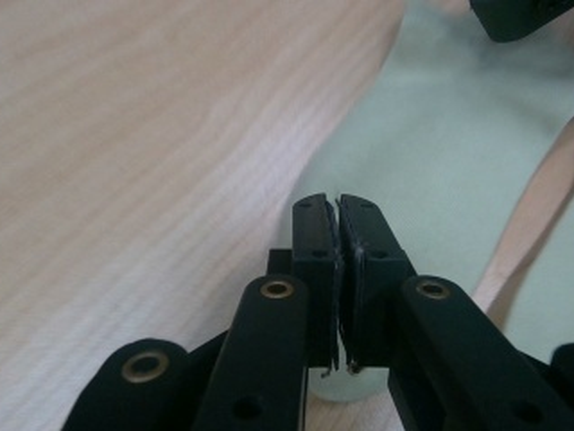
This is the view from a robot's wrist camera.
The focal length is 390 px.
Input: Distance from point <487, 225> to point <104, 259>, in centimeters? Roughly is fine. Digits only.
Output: 14
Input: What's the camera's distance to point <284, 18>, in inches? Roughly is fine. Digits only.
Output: 8
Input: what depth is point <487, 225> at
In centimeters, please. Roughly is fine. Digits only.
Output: 14
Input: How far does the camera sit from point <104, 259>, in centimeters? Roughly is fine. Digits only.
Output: 14
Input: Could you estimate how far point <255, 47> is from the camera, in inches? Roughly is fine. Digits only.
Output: 7
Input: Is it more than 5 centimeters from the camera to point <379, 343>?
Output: Yes.
